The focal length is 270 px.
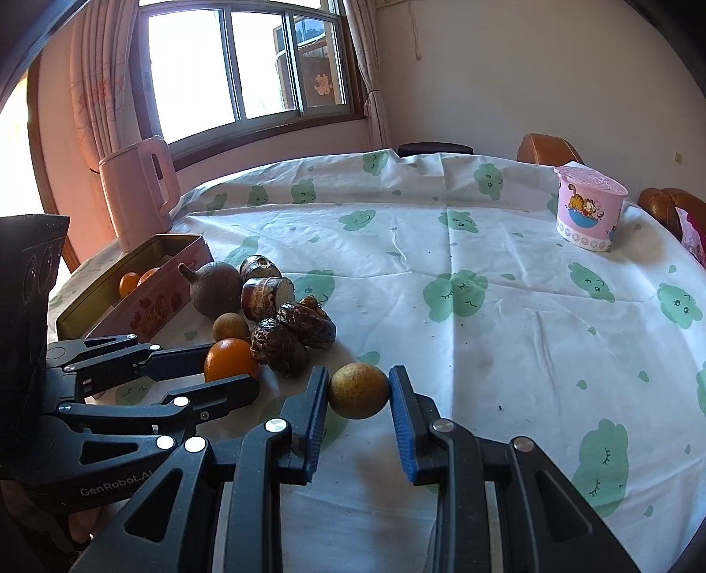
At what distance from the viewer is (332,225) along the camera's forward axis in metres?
0.323

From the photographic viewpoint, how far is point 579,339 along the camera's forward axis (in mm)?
145

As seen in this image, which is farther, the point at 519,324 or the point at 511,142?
the point at 511,142

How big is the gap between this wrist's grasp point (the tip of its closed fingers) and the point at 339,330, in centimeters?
5.9

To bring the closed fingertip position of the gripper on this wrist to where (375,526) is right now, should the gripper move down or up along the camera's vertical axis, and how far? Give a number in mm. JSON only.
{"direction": "down", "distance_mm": 59}

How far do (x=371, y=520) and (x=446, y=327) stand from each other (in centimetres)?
12.3

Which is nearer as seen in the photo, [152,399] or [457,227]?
[152,399]

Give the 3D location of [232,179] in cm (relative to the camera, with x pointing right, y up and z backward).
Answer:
(-24.1, 24.3, -45.0)

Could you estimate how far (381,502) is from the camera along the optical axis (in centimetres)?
9.5

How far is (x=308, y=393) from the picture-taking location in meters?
0.095

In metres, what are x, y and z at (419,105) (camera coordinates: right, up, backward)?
(0.561, 1.759, -1.885)

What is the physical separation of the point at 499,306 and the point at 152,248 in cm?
42.4

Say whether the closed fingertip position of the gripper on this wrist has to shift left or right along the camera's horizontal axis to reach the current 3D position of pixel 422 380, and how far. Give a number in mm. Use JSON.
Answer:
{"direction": "right", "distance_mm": 36}

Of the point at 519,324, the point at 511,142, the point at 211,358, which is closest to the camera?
the point at 211,358

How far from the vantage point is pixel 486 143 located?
1816 millimetres

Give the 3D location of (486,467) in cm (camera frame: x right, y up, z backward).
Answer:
(3.8, -4.8, -6.2)

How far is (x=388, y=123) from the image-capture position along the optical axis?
209.4cm

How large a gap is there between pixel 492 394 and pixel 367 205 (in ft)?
1.011

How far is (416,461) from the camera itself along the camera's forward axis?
68mm

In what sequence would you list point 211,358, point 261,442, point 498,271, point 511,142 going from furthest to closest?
point 511,142, point 498,271, point 211,358, point 261,442

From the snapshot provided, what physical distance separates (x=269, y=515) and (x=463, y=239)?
277 millimetres

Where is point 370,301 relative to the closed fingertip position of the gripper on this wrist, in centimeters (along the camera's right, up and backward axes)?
(1.0, 3.8, -7.3)

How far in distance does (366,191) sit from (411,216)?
0.095 metres

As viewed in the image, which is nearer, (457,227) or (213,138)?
(457,227)

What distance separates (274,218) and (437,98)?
231.1cm

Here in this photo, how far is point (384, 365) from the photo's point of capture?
157mm

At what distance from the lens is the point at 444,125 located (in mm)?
1903
